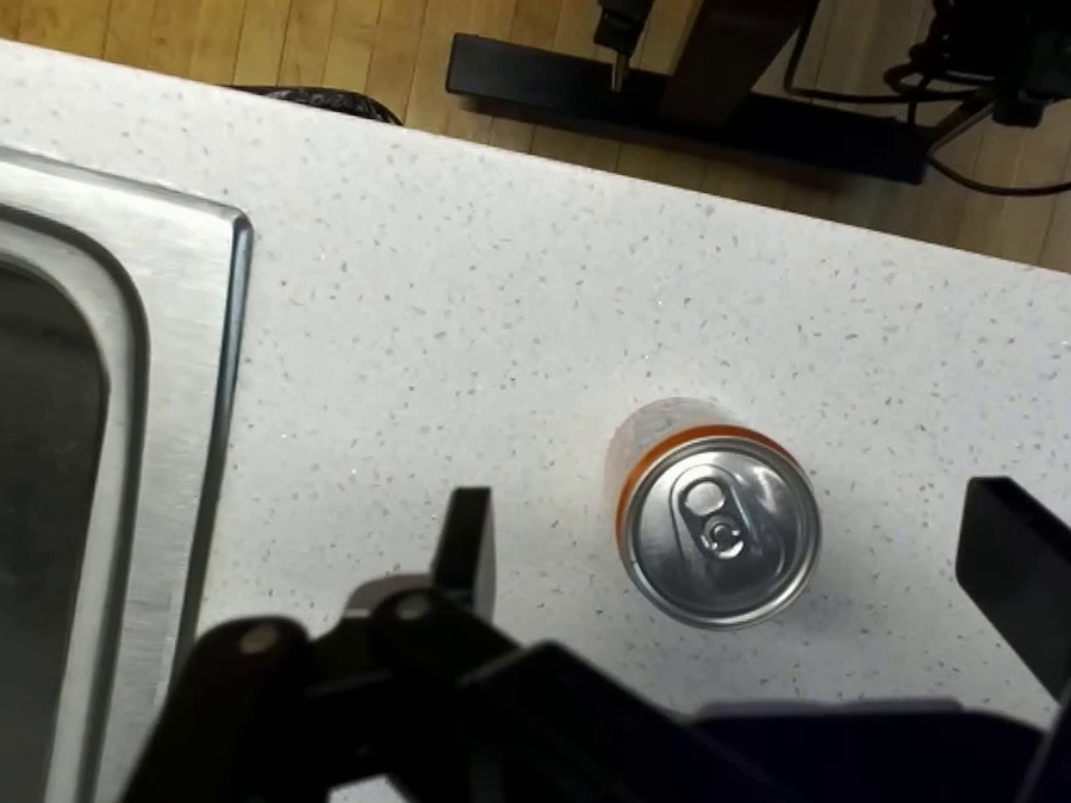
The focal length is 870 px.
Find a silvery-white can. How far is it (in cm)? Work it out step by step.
Location: (707, 486)
Edges: (616, 532), (810, 488)
Size in pixels = √((810 − 616)² + (532 − 488)²) = 199 px
True size ≈ 5.4 cm
Distance from the camera = focal length × true size / size in pixels = 870 × 5.4 / 199 = 23.6 cm
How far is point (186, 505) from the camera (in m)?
0.333
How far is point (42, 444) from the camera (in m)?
0.415
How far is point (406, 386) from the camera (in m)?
0.333
